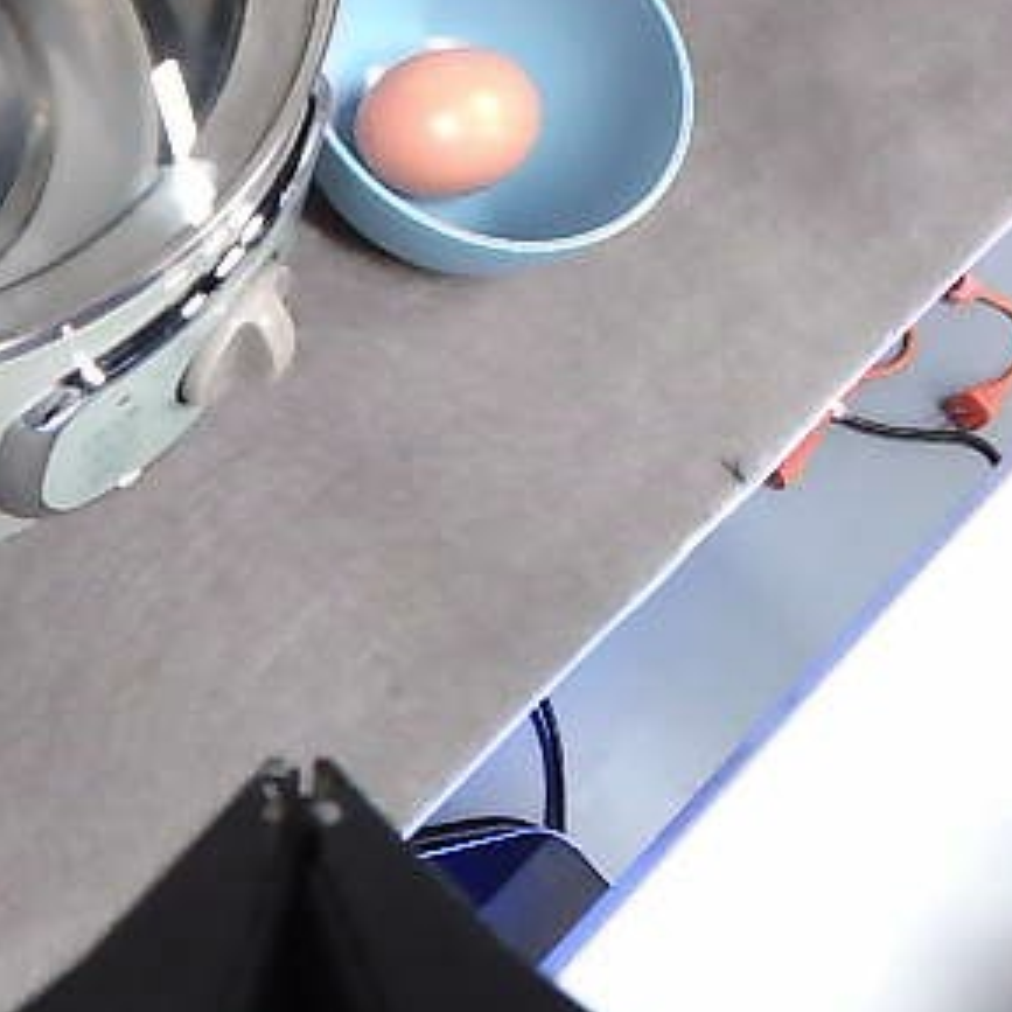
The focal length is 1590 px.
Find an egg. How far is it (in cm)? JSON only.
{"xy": [449, 124], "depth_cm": 45.0}
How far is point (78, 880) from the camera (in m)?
0.400
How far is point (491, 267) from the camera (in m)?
0.439
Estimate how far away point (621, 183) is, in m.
0.448
